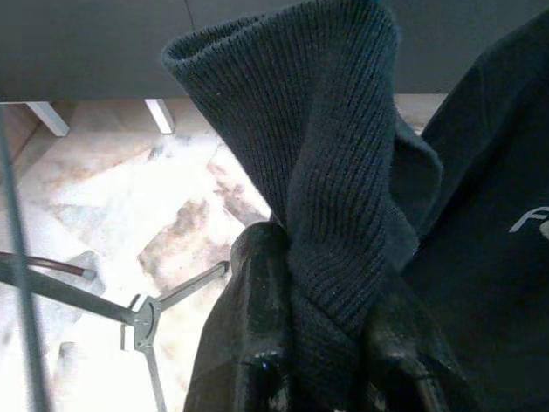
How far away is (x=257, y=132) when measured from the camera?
78 millimetres

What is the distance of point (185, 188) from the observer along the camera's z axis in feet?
3.35

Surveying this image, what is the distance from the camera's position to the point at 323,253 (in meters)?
0.06

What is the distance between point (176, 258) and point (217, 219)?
0.15 metres

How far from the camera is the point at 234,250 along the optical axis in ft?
0.27

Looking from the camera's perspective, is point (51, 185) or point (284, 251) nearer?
point (284, 251)

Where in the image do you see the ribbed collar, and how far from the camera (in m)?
[334, 172], 0.061 m

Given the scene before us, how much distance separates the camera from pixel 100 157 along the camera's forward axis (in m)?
1.13

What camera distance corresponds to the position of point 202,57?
0.238ft

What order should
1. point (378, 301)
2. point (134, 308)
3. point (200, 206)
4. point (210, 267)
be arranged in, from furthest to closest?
point (200, 206)
point (210, 267)
point (134, 308)
point (378, 301)

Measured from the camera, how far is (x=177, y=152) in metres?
1.11

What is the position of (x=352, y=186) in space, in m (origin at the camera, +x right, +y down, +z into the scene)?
(0.013, -0.003, 0.060)

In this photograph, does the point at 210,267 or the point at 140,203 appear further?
the point at 140,203

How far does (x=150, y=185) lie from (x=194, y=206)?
0.543 ft

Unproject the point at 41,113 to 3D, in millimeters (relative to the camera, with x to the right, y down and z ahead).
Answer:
(-746, -298, 1121)

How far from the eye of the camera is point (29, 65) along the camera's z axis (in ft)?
2.95

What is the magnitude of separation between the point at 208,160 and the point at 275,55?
103.2 cm

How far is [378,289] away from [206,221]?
36.11 inches
